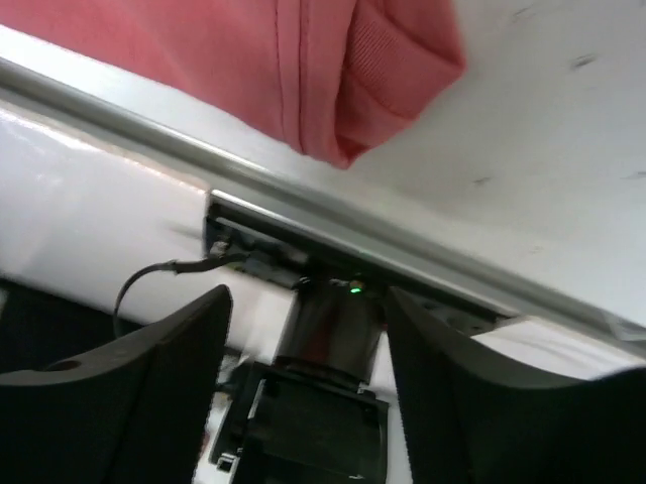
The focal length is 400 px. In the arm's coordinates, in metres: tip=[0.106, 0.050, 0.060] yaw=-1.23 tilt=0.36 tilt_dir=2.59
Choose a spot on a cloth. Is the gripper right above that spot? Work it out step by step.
Cloth: at (328, 76)
Going straight down, the gripper lands at: (346, 173)
Gap right in the picture: about -0.005 m
Gap up in the picture: about 0.062 m
Picture right, in the arm's axes = (cos(yaw), sin(yaw)) = (cos(-1.23), sin(-1.23)) = (0.334, -0.942)
Picture up, in the arm's axes = (-sin(yaw), cos(yaw)) = (0.942, 0.334)
Move = gap right * picture right + gap up * picture up = -0.005 * (0.334, -0.942) + 0.062 * (0.942, 0.334) = (0.057, 0.025) m
New position = tip + move = (0.106, 0.050) + (0.057, 0.025) = (0.163, 0.075) m
Length of the move = sqrt(0.057^2 + 0.025^2) = 0.062 m
Lined up (within 0.02 m)? 0.062 >= 0.02, so no
